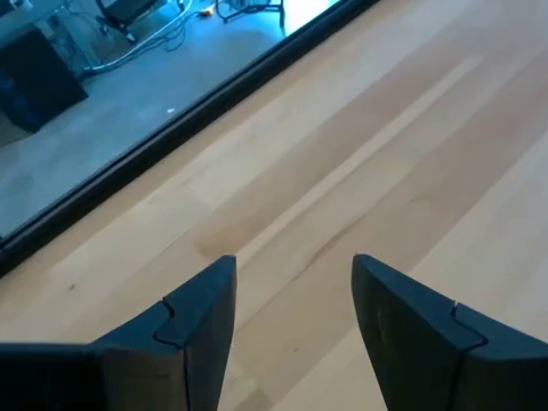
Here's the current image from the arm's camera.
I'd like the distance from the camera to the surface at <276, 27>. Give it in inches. About 92.1 inches
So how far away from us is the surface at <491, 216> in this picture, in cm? About 23.7 centimeters
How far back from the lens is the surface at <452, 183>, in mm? About 261 millimeters
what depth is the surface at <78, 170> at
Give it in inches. About 71.9 inches
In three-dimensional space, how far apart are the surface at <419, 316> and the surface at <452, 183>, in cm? About 21.5 centimeters
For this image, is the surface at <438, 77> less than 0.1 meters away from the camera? No
